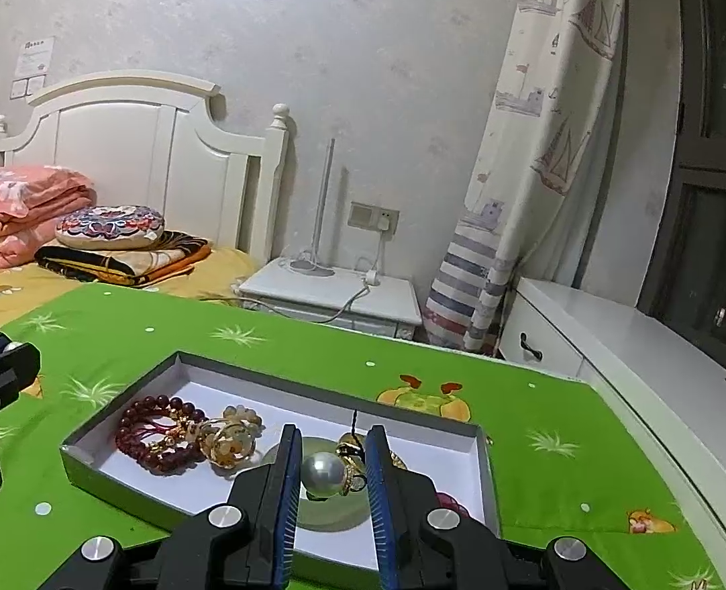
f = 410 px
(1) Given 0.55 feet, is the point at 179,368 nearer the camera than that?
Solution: Nope.
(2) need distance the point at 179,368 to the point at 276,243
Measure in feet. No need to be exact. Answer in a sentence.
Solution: The actual distance between the point at 179,368 and the point at 276,243 is close to 4 feet.
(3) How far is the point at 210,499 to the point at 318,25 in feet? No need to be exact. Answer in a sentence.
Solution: The estimated distance from the point at 318,25 to the point at 210,499 is 5 feet.
